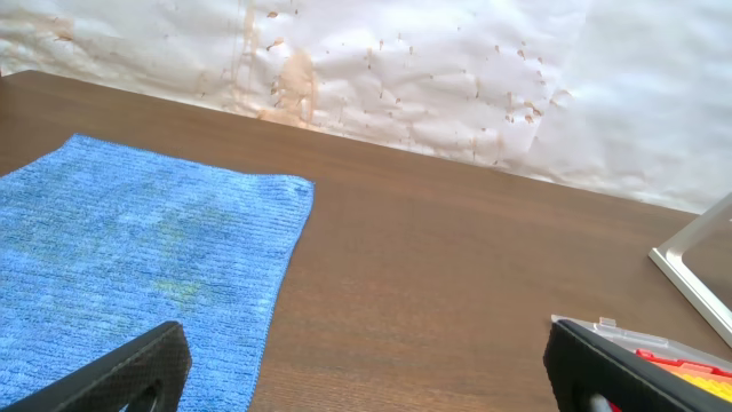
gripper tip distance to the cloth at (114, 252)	12in
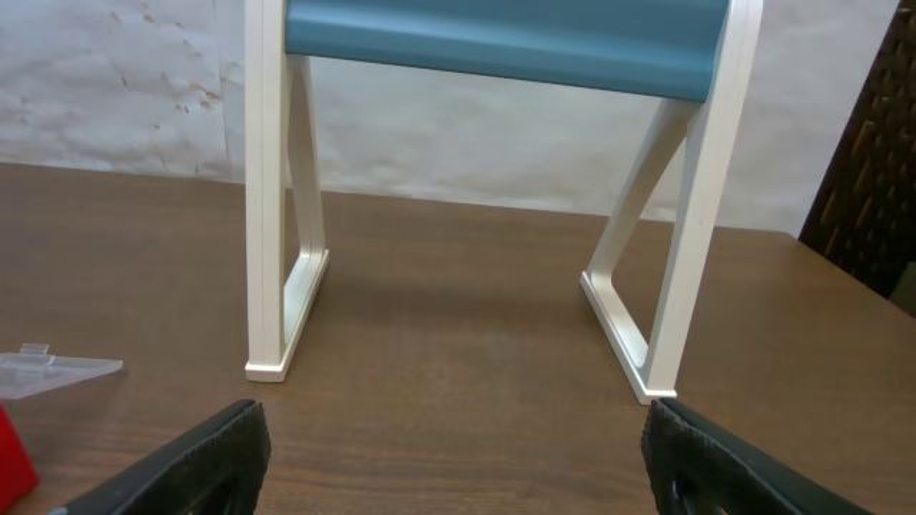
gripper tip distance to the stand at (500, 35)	10in
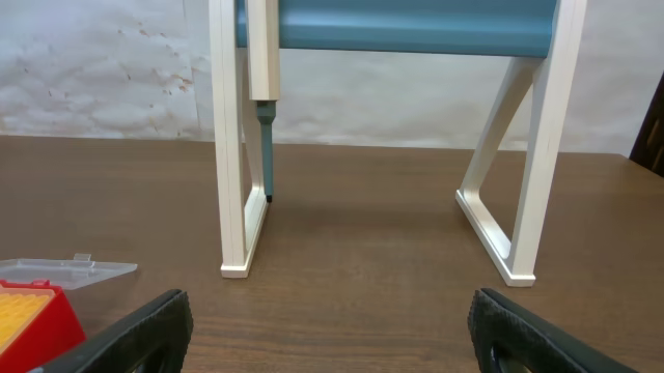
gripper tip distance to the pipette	8in
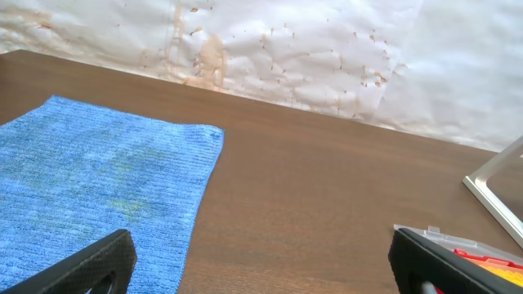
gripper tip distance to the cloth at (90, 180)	11in
